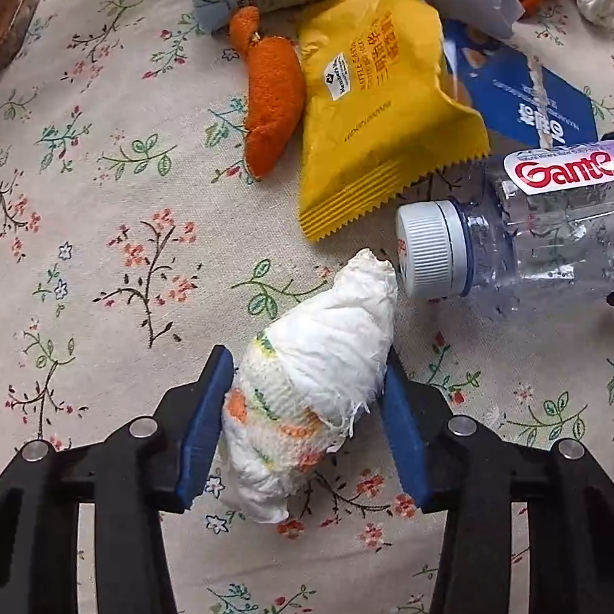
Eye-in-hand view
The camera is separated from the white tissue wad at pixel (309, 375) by nine centimetres.
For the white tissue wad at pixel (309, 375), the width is four centimetres.
